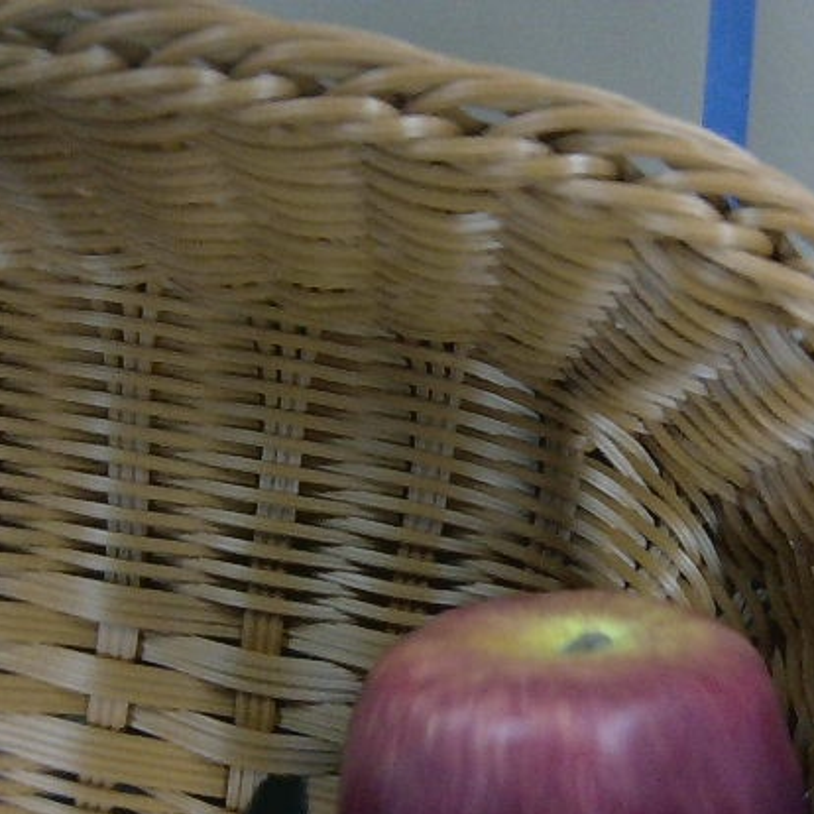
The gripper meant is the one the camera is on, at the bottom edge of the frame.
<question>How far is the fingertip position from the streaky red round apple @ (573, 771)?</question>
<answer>3.7cm</answer>
